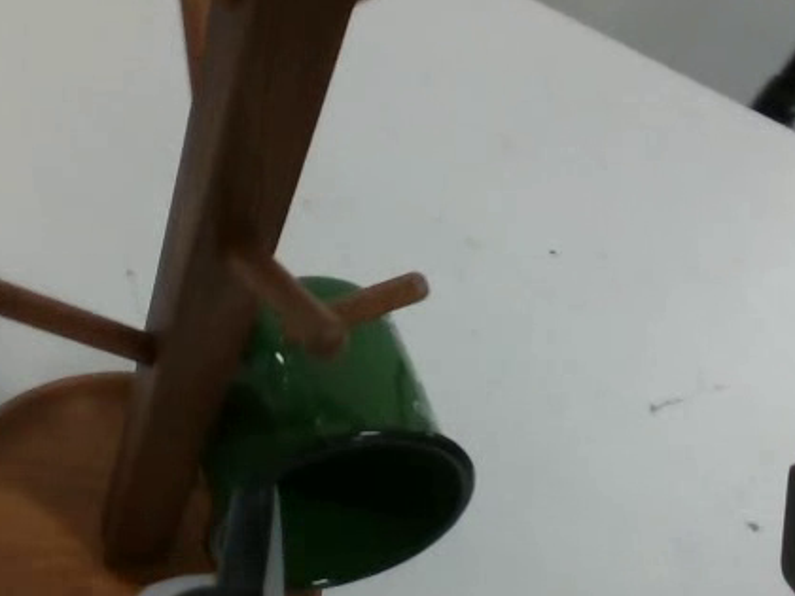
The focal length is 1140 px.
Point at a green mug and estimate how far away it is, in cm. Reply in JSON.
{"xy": [337, 430], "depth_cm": 33.5}
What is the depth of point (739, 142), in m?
0.717
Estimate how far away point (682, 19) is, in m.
1.149
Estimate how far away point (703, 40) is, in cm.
116.0
